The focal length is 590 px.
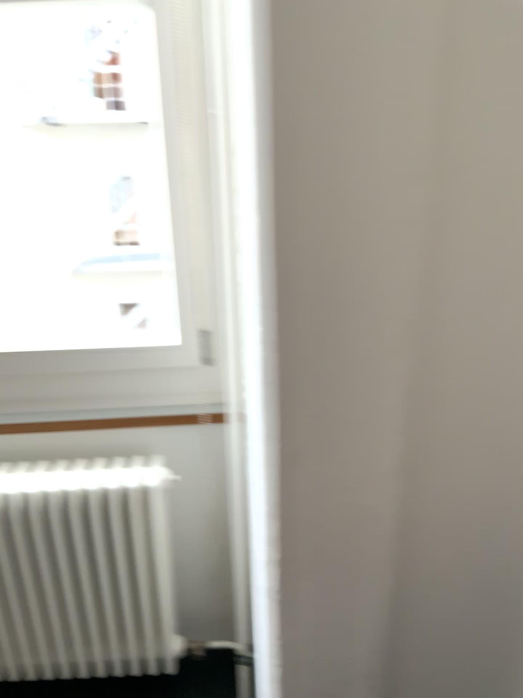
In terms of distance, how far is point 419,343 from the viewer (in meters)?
0.86

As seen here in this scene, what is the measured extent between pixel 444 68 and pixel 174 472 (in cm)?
114

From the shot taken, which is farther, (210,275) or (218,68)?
(210,275)

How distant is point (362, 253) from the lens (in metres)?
0.80

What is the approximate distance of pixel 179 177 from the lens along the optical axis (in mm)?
1285

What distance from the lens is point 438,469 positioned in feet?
3.12

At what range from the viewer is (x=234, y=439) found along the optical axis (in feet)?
4.37

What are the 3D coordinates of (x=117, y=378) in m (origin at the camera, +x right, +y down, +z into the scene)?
(-0.35, 0.09, 1.45)

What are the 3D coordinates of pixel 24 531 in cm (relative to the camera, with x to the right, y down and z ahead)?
(-56, 45, 139)

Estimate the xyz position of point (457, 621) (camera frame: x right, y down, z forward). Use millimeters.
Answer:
(359, 510, 1068)

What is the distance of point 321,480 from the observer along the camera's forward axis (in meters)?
0.92

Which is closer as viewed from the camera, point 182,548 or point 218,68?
point 218,68

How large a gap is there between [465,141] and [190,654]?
1.57m

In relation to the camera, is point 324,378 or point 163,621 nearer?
point 324,378

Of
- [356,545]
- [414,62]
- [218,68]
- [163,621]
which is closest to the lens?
[414,62]

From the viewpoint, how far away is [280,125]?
73cm

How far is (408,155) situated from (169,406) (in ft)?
3.05

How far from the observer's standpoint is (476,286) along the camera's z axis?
2.78 feet

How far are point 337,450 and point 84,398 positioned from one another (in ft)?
2.59

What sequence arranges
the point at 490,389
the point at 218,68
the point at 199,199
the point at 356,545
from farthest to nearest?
the point at 199,199 > the point at 218,68 > the point at 356,545 > the point at 490,389

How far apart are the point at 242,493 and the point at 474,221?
924 millimetres

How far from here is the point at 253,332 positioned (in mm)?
1087

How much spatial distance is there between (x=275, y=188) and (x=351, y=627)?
2.50ft
